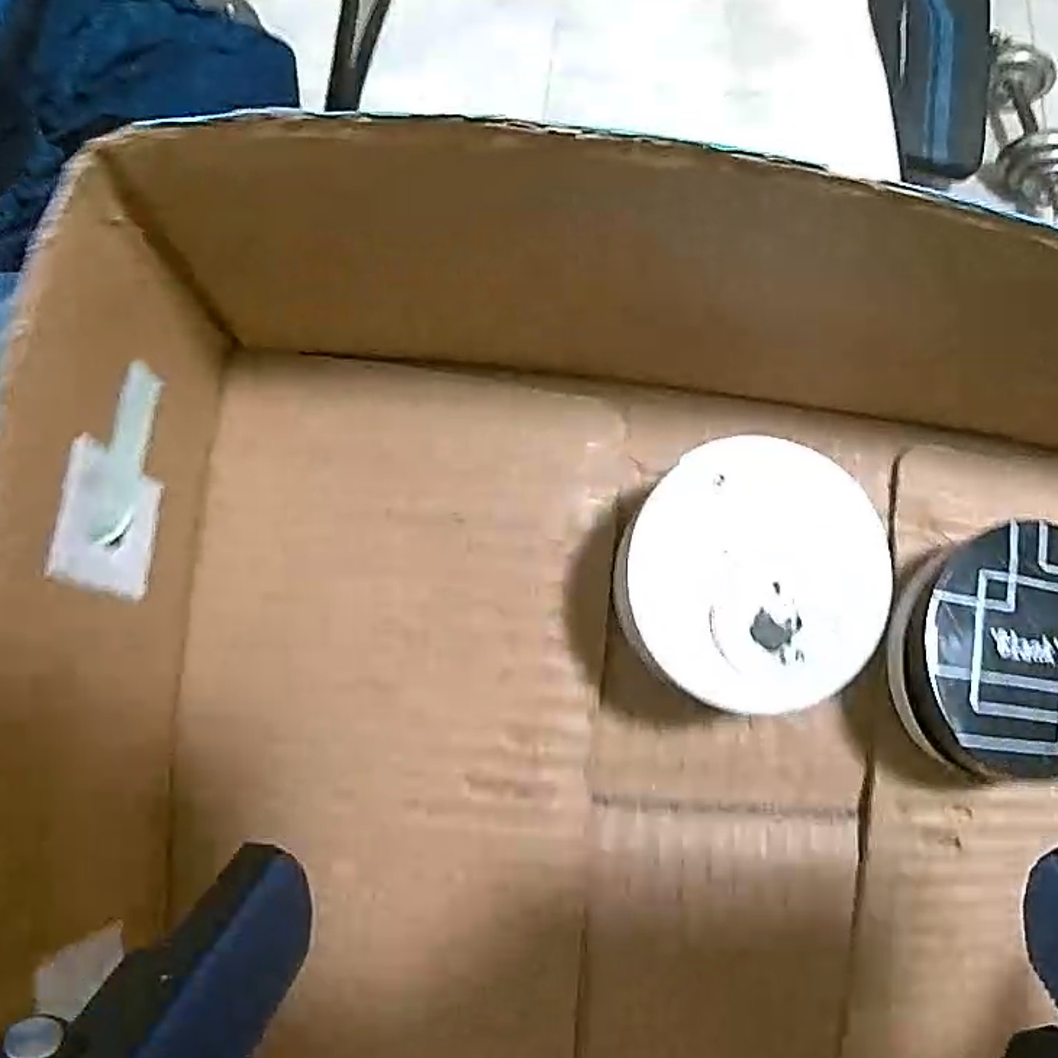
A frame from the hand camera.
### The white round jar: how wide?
7.2cm

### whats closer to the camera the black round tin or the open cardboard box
the open cardboard box

